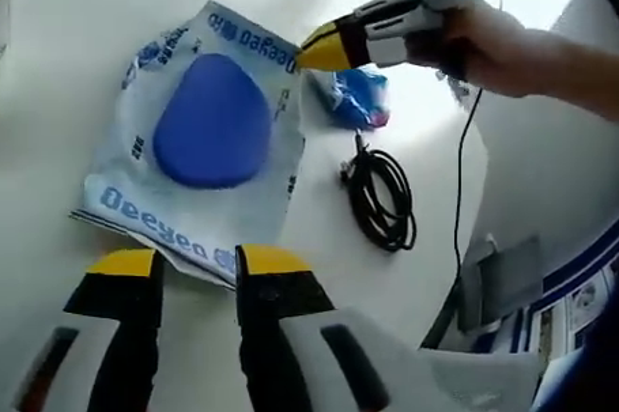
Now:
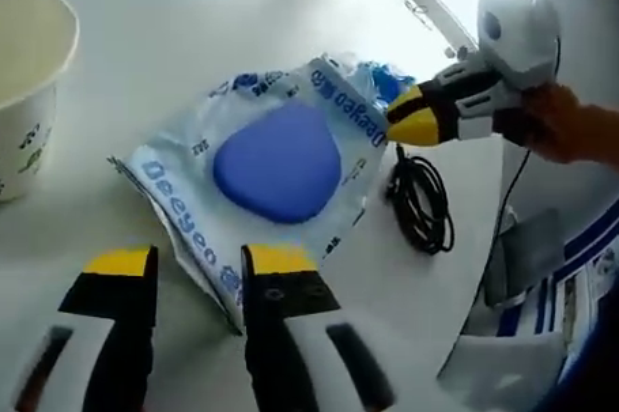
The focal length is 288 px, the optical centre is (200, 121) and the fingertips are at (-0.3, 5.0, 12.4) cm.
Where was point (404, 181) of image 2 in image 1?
[361, 169]
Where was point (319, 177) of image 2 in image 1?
[251, 129]
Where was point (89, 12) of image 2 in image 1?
out of view
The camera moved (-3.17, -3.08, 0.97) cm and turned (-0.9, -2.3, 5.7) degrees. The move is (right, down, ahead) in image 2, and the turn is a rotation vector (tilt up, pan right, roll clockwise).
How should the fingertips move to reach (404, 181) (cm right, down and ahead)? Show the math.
Same point in image 1: (361, 169)
Lens distortion: too large to triangulate
Depth ~ 20.6 cm
Right of the camera ~ 18.3 cm
Down from the camera ~ 5.4 cm
From the fingertips = (right, down, depth) - fingertips = (18.3, 5.4, 20.6) - (-0.3, 5.0, 12.4) = (18.6, 0.4, 8.2) cm
Would the fingertips close on that exact spot? no
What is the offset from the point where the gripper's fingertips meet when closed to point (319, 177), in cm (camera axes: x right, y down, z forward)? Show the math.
Same point in image 1: (251, 129)
Lens distortion: too large to triangulate
Depth ~ 17.7 cm
Right of the camera ~ 7.9 cm
Down from the camera ~ 3.7 cm
From the fingertips = (right, down, depth) - fingertips = (7.9, 3.7, 17.7) - (-0.3, 5.0, 12.4) = (8.2, -1.3, 5.3) cm
Would the fingertips close on that exact spot? no
